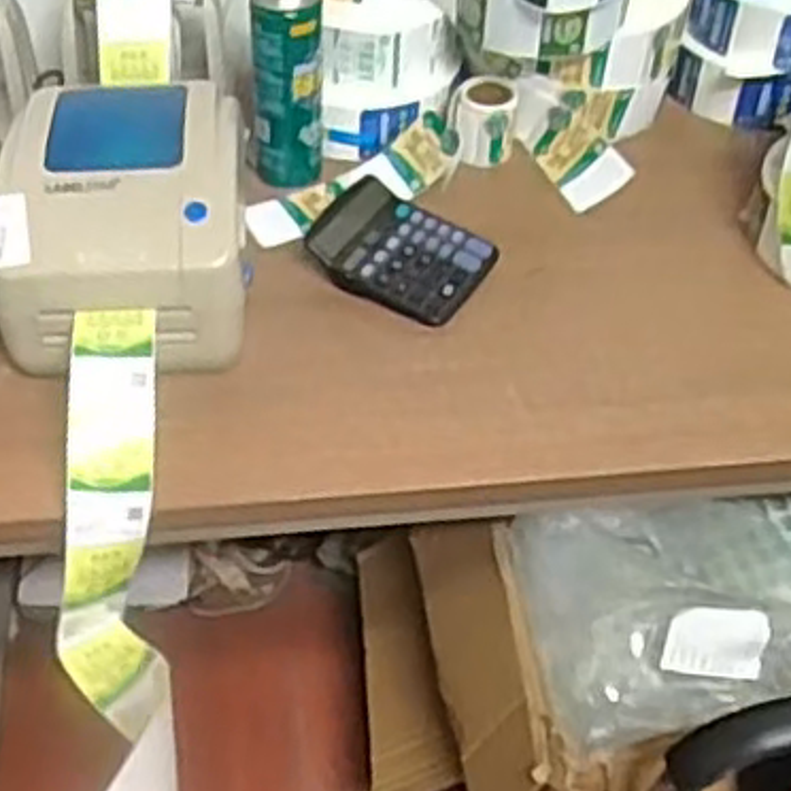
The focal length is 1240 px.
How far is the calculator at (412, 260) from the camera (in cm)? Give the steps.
Opposite edges: (320, 214), (470, 296)
Physical size ≈ 15.5 cm
Size in the image = √((470 − 320)² + (296 − 214)²) = 171 px
Distance = focal length × physical size ÷ size in the image = 1240 × 15.5 ÷ 171 = 112.4 cm
